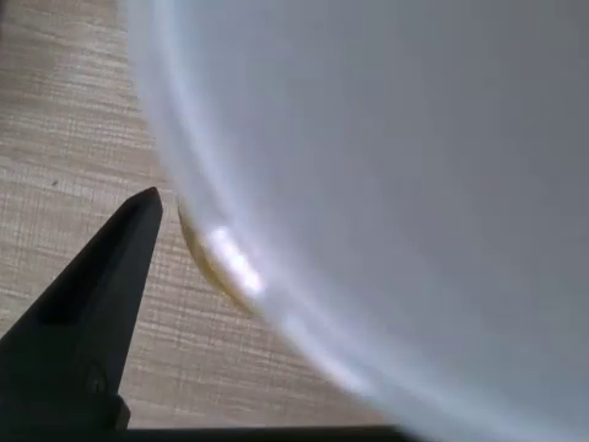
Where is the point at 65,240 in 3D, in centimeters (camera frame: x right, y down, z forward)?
(-11.1, 0.9, 19.1)

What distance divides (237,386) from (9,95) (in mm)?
180

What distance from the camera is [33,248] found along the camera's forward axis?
191 millimetres

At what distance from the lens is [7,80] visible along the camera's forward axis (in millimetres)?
189

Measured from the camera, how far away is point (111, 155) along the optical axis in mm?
190

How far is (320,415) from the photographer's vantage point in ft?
0.658

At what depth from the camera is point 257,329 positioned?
0.640ft

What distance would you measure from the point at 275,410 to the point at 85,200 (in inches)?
5.48

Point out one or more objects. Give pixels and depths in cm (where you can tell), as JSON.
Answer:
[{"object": "counter", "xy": [39, 160], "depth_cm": 19.0}, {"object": "bottle", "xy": [444, 184]}]

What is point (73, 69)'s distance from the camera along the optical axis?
0.188 m

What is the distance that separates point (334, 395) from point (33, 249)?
6.47 inches

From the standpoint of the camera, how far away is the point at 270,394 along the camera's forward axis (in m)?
0.198

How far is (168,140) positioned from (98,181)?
0.039 m

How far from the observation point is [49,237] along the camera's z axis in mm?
191

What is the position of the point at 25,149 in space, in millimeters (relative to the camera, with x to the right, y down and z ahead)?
(-131, -35, 190)
